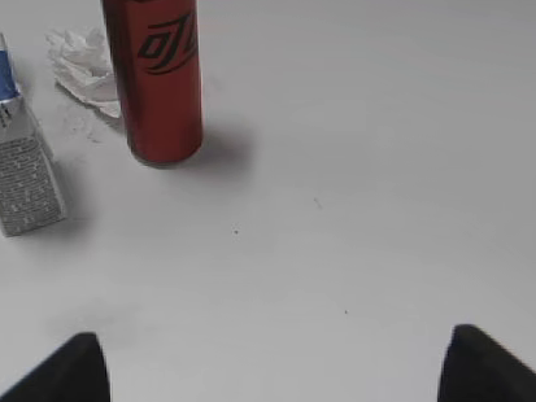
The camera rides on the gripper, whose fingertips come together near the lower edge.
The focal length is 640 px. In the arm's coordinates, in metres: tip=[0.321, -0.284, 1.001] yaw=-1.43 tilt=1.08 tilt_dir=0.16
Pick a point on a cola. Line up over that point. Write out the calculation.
Cola: at (151, 61)
Spot straight below the gripper: below the picture
Error right in the picture ≈ -0.082 m
Error up in the picture ≈ 0.291 m
Picture right, in the arm's axes = (cos(yaw), sin(yaw)) = (cos(-1.43), sin(-1.43)) = (0.140, -0.990)
Picture up, in the arm's axes = (-sin(yaw), cos(yaw)) = (0.990, 0.140)
Move = error right · picture right + error up · picture up = -0.082 · (0.140, -0.990) + 0.291 · (0.990, 0.140) = (0.277, 0.122) m
Target = tip + move = (0.321, -0.284) + (0.277, 0.122) = (0.598, -0.162) m
Distance to move = √(0.277² + 0.122²) = 0.303 m
Lined up before the move (within 0.02 m)? 0.303 ≥ 0.02, so no
